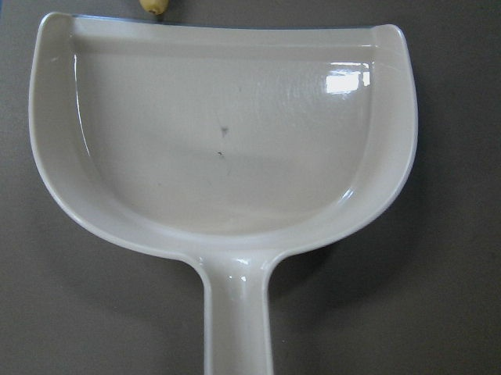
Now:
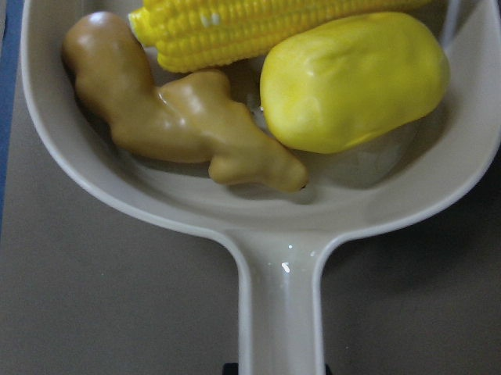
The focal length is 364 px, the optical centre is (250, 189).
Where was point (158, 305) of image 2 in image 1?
[111, 312]
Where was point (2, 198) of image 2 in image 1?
out of view
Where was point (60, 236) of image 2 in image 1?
[23, 254]
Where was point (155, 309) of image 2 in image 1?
[108, 315]
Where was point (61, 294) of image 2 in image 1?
[23, 306]
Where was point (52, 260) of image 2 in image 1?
[16, 276]
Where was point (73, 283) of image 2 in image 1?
[34, 295]
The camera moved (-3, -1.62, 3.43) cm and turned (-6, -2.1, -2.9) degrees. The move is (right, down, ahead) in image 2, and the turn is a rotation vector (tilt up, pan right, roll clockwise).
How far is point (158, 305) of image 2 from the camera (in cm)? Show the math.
In image 1: (111, 312)
Lens distortion: small
Without the rotation = (111, 312) rotated by (6, 2.1, 2.9) degrees = (125, 263)
Parallax in y = 263 - 305 = -42 px
Pixels from centre = 263 - 189 = 74 px
Depth = (focal length * move down - pixels from centre * move ahead) / parallax = (364 * (-1.62) - 74 * 3.43) / (-42) = (-589.68 - 253.82) / (-42) = -843.5 / (-42) = 20.1 cm
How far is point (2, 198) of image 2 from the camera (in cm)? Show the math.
In image 1: out of view, so can't triangulate
Depth: about 19.6 cm
